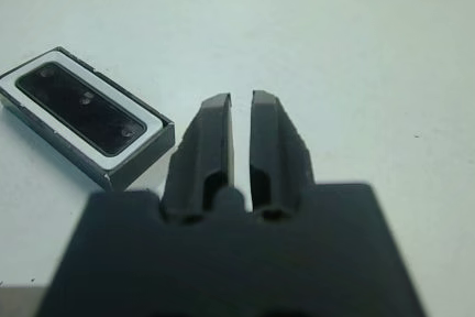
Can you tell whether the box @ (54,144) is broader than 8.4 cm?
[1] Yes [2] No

[2]

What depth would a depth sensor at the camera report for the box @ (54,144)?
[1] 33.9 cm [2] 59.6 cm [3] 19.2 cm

[3]

